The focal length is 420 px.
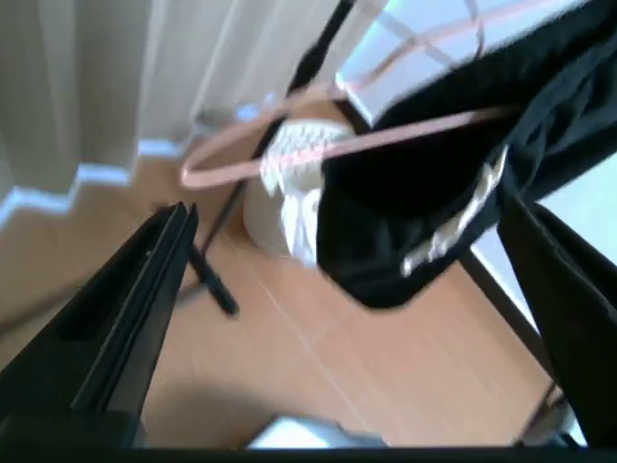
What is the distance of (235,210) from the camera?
4.857ft

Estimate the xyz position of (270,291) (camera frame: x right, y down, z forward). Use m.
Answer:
(-0.122, 0.196, 1.371)

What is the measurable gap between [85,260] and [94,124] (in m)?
0.394

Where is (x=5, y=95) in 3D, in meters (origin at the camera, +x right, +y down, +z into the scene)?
(-0.578, -0.259, 0.806)

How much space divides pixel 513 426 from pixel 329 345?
79.5 cm

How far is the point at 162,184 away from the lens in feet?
4.587

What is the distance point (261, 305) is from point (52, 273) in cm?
58.9

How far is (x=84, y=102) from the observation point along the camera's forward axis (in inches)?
37.39

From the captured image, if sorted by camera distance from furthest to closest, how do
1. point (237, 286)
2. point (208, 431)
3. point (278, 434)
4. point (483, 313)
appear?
point (483, 313)
point (237, 286)
point (208, 431)
point (278, 434)

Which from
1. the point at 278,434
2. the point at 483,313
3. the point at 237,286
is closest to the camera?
the point at 278,434

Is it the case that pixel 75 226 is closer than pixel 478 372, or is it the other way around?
pixel 75 226

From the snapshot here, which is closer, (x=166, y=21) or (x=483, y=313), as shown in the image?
(x=166, y=21)

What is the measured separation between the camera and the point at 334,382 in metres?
1.316

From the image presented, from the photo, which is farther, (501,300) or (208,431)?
(501,300)

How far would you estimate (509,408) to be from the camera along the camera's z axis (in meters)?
1.565

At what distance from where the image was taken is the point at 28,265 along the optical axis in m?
1.108

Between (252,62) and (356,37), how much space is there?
384 millimetres

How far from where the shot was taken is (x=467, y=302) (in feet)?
5.634

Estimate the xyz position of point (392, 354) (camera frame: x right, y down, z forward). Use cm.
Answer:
(29.6, 43.1, 145.5)

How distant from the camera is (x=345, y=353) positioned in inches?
54.28

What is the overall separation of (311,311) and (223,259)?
1.114ft

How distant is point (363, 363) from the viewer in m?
1.389

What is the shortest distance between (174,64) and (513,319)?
1602mm
